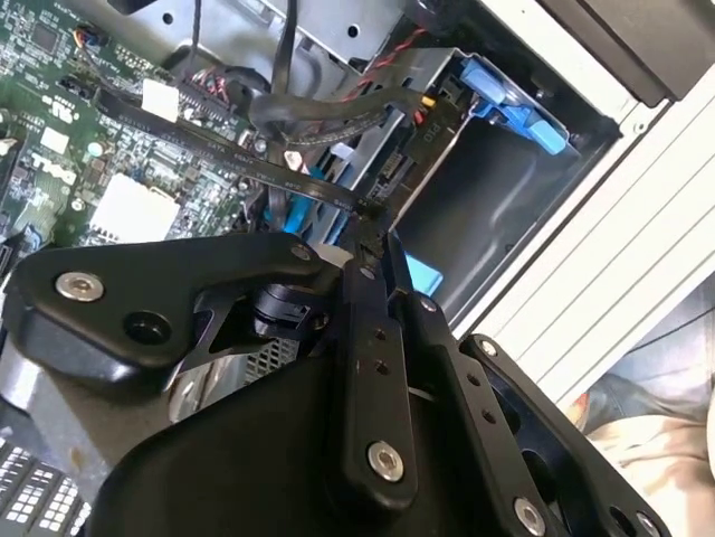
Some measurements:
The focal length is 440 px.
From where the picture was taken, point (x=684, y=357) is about 27.0 inches away.
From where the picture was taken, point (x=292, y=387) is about 3.1 inches away.
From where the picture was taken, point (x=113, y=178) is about 11.0 inches away.
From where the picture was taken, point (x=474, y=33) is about 6.2 inches away.
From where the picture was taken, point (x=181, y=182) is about 11.5 inches away.
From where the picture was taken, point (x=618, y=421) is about 26.6 inches away.
